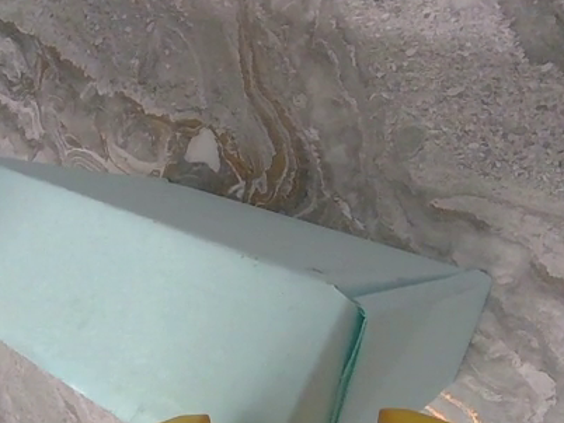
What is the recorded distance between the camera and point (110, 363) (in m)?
0.11

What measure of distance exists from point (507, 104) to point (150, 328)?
13.8cm

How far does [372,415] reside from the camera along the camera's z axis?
116 millimetres

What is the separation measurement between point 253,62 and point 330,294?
167mm

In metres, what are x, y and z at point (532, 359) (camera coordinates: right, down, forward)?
(0.082, 0.048, 0.175)

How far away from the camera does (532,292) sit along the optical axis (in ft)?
0.58

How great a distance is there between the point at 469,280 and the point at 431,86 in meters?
0.07

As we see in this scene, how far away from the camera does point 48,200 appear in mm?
140

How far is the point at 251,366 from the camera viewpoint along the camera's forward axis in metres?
0.10

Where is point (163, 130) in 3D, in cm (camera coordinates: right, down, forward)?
(-5.7, -3.9, 26.8)

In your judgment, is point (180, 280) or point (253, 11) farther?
point (253, 11)

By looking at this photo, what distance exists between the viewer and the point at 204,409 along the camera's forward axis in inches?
3.86

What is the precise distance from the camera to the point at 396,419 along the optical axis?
8.4cm

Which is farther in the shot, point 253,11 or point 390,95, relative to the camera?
point 253,11

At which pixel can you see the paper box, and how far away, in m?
[135, 300], 0.114 m

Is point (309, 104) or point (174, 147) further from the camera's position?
point (174, 147)

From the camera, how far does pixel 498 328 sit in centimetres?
18.1
